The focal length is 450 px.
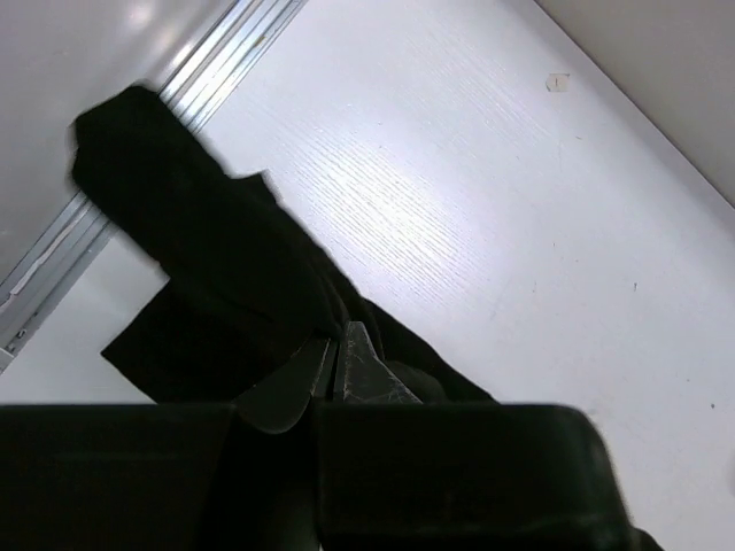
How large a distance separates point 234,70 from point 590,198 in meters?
0.426

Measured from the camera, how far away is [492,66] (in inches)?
19.73

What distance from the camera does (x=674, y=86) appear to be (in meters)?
0.482

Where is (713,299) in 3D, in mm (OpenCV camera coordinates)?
(460, 25, 577)

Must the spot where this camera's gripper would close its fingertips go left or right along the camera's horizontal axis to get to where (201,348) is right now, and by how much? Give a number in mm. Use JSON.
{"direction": "left", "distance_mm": 152}

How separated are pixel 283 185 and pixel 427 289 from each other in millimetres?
193

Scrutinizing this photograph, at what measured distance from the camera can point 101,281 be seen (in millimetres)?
442

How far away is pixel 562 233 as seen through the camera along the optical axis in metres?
0.531

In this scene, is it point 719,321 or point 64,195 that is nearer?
point 64,195

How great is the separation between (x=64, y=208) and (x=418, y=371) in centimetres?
39.1

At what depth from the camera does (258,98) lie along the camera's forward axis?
0.458m

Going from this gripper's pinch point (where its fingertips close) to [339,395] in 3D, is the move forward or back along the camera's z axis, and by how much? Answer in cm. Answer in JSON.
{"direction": "back", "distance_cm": 6.4}

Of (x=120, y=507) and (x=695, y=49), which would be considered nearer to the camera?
(x=120, y=507)

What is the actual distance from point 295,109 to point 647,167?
1.401 feet

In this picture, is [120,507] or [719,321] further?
[719,321]

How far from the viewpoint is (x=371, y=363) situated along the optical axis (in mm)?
103

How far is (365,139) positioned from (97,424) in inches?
18.76

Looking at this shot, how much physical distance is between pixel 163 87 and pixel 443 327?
385 millimetres

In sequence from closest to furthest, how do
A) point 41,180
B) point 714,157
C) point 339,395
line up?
point 339,395, point 41,180, point 714,157

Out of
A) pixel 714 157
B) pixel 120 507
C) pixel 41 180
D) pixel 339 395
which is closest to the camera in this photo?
pixel 120 507

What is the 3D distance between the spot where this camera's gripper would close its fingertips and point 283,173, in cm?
35.0

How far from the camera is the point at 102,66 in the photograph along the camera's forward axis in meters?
0.435

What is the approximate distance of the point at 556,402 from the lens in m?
0.543

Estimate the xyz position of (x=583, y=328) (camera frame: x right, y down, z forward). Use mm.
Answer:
(273, 60, 544)

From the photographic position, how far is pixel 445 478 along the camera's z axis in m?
0.031

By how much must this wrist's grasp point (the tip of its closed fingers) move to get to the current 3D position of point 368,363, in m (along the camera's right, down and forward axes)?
(0.007, 0.002, -0.047)

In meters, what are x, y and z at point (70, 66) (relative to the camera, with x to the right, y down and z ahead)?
(-0.278, -0.207, 0.430)
